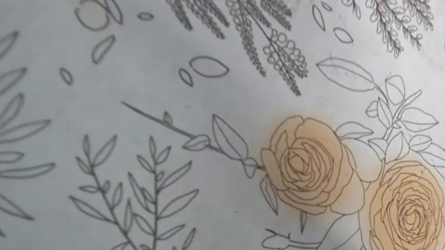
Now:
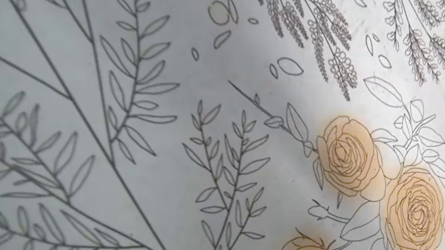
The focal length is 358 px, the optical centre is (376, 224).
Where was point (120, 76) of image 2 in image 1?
out of view
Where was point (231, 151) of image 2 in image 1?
[141, 192]
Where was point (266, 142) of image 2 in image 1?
[189, 171]
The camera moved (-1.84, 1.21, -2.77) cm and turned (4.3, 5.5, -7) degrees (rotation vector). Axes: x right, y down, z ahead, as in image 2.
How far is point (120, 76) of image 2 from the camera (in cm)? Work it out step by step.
Match in image 1: out of view, so can't triangulate
Depth: about 8.8 cm
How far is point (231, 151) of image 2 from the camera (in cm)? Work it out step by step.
Match in image 1: (141, 192)
Lens distortion: small
Corrected for the turn = (141, 192) rotated by (-4.3, -5.5, 7) degrees = (95, 185)
Shift in x = 95 - 231 = -136 px
Pixels from centre = 95 - 376 = -281 px
Depth = (focal length * move right - pixels from centre * move ahead) / shift = (358 * (-1.84) - (-281) * (-2.77)) / (-136) = (-658.72 - 778.37) / (-136) = -1437.09 / (-136) = 10.6 cm
